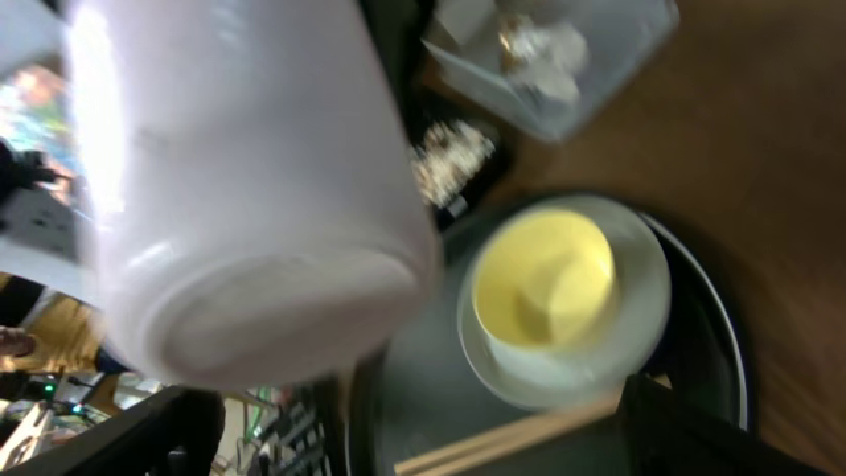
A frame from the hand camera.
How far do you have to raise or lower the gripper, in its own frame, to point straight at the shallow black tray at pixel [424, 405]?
Down 10.1 in.

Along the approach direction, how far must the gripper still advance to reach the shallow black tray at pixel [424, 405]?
About 9.6 in.

